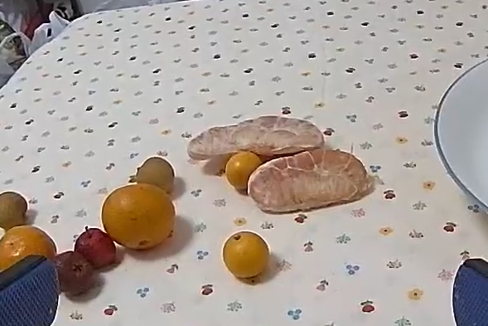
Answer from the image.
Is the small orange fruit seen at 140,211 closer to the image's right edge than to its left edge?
no
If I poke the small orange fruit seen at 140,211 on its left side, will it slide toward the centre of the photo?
yes
